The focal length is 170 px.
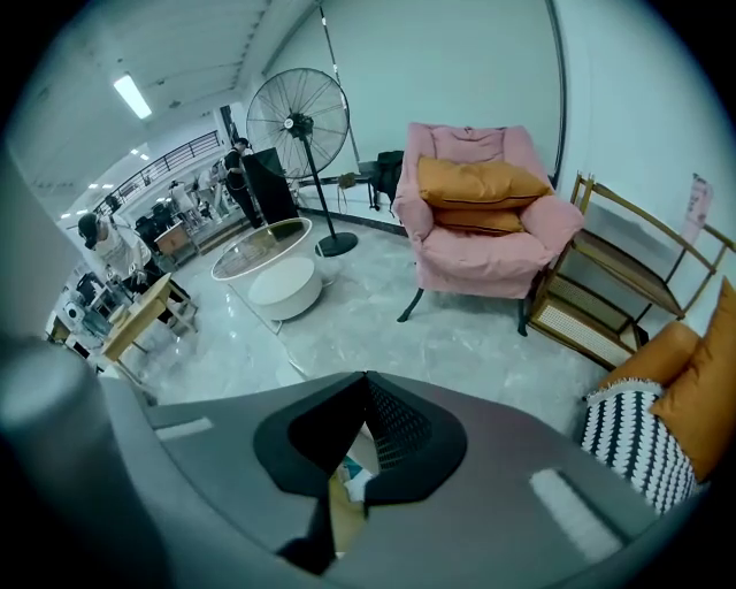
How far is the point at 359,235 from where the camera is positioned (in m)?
1.713

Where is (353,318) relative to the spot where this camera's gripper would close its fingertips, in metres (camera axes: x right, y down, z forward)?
(-0.077, 0.127, 0.842)

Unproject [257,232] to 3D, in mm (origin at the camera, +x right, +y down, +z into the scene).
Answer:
(-765, -363, 1033)

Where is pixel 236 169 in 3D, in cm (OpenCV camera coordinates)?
(-217.7, -191.4, 209.0)

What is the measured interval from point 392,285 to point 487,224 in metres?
0.644

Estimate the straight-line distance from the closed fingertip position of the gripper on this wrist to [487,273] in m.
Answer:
0.574

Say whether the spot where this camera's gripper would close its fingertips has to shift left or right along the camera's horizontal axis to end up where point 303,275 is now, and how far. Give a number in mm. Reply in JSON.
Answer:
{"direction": "left", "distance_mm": 383}

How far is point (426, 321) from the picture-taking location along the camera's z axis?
33.44 inches

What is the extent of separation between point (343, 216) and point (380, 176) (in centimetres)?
87.4

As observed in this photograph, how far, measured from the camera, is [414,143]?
2.294 feet

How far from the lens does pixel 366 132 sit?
133.7cm

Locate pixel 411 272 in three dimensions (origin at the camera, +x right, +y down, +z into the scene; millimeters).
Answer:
(290, -95, 1154)

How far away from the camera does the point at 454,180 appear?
494 millimetres

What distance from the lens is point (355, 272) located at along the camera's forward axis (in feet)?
4.137

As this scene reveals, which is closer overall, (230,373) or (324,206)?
(230,373)

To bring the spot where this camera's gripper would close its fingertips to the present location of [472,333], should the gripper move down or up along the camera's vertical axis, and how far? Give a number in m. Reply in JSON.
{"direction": "down", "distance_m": 0.176}

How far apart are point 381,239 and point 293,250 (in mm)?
986

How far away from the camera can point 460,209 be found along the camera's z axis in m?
0.573

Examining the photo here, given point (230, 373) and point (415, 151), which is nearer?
point (415, 151)

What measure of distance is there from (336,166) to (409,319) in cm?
209.9

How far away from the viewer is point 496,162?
58.7 cm

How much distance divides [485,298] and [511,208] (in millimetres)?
525

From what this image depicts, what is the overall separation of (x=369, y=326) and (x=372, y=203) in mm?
1169

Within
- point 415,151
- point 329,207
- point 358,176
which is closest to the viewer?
point 415,151

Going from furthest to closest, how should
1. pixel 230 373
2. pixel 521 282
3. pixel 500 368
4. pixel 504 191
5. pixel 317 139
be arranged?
1. pixel 317 139
2. pixel 230 373
3. pixel 500 368
4. pixel 521 282
5. pixel 504 191

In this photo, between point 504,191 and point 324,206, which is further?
point 324,206

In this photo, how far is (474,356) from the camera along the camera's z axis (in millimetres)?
663
